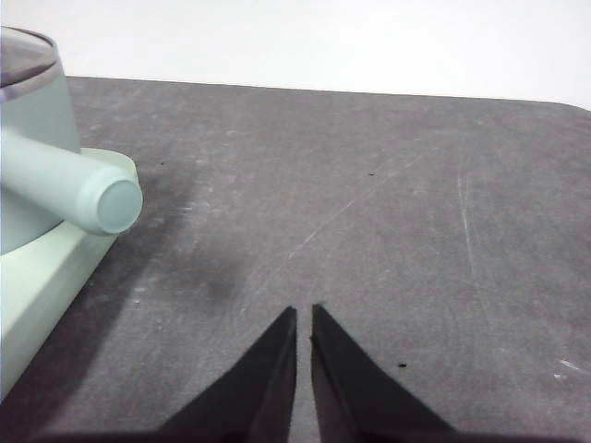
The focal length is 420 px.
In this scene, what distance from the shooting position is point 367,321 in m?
0.28

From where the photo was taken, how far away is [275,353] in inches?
3.60

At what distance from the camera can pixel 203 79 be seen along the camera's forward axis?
68.5 cm

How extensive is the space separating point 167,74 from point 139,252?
1.497 ft

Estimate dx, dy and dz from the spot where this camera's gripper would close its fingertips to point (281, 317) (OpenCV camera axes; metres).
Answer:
(-0.007, -0.003, -0.010)

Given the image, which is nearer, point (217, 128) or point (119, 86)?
point (217, 128)

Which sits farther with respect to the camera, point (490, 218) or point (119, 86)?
point (119, 86)

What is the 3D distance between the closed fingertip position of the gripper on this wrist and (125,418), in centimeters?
14.7

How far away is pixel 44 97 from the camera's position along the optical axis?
8.96 inches

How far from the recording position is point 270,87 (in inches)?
27.07

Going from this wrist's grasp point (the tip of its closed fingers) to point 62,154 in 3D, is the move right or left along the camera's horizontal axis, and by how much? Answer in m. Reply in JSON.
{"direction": "left", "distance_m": 0.109}

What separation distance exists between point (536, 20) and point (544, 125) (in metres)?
0.16

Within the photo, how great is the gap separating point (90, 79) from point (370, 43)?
44.9cm

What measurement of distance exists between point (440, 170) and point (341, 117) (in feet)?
0.60

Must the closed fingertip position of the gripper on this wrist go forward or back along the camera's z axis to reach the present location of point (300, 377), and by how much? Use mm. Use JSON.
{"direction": "forward", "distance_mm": 115}

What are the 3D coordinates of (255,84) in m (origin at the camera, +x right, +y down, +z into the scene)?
(-0.078, -0.224, 0.685)

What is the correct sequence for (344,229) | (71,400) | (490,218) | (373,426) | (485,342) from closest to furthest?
(373,426) → (71,400) → (485,342) → (344,229) → (490,218)

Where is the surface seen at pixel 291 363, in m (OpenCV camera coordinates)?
(-0.003, 0.036, 0.104)

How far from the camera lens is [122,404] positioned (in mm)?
219

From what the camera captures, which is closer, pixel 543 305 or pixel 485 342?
pixel 485 342

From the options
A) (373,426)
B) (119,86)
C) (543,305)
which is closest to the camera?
(373,426)

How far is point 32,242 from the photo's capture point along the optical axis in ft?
0.79

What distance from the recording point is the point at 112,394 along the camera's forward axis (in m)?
0.22

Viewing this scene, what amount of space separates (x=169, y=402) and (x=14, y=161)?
0.464 feet

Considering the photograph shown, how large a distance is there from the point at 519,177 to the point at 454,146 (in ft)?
0.30

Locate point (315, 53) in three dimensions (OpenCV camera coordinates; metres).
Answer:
(0.019, -0.263, 0.656)

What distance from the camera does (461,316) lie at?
11.14 inches
